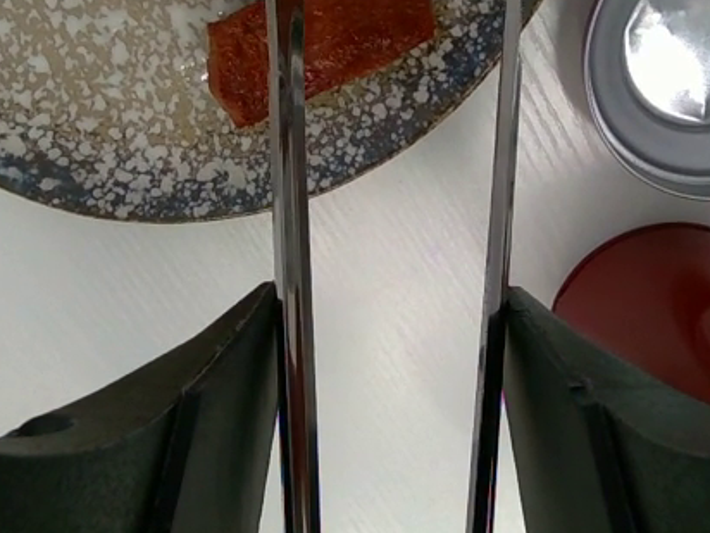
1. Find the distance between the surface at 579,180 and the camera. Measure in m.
About 0.226 meters
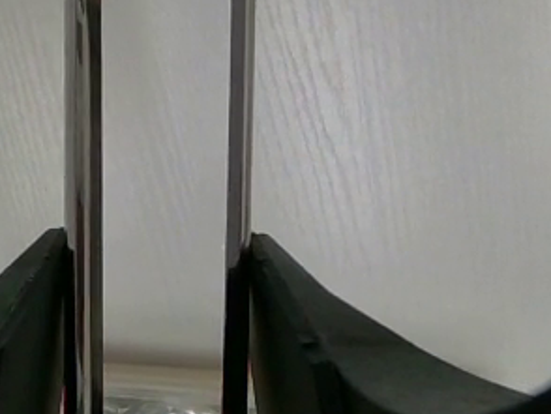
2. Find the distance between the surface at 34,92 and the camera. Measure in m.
About 0.279 meters
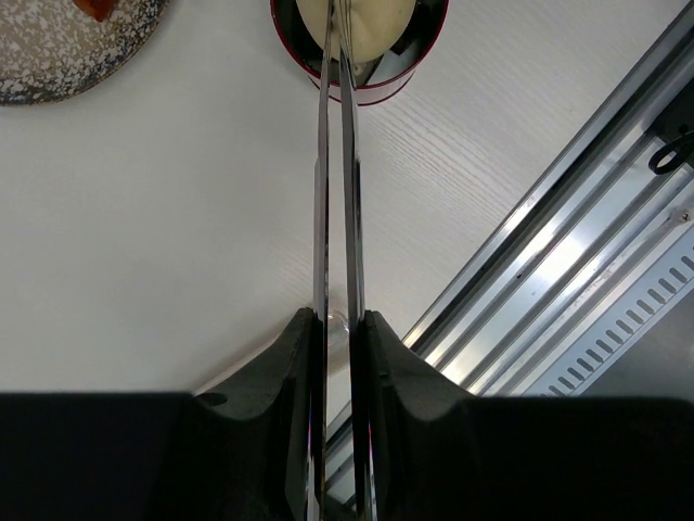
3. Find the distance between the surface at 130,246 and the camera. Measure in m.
About 0.339 meters
